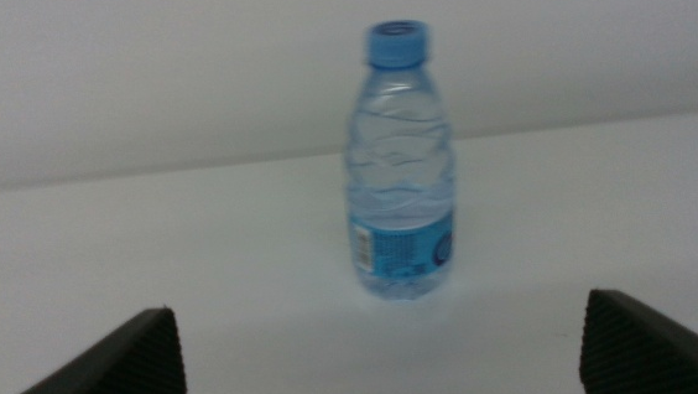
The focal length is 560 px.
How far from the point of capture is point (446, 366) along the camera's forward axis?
32.0 centimetres

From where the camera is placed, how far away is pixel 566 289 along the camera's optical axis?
36.2 centimetres

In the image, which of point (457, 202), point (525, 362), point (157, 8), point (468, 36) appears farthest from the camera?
point (468, 36)

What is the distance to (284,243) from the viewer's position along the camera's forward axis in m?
0.428

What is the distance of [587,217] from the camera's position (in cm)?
42.2

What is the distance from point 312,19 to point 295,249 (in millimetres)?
224

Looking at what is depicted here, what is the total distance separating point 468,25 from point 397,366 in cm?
34.4

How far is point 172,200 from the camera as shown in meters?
0.496

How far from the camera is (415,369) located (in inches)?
12.62

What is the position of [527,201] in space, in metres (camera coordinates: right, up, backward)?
(0.142, -0.003, -0.442)

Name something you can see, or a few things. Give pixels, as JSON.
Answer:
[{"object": "upright water bottle", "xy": [400, 167]}]

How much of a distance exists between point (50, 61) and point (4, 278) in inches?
8.37

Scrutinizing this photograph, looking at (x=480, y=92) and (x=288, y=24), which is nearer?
(x=288, y=24)

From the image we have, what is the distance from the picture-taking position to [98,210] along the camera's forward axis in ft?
1.610

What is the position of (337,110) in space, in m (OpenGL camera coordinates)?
(-0.012, 0.087, -0.570)

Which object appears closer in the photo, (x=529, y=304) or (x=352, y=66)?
(x=529, y=304)

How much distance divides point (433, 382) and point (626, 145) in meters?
0.310

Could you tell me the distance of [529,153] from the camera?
0.501 m
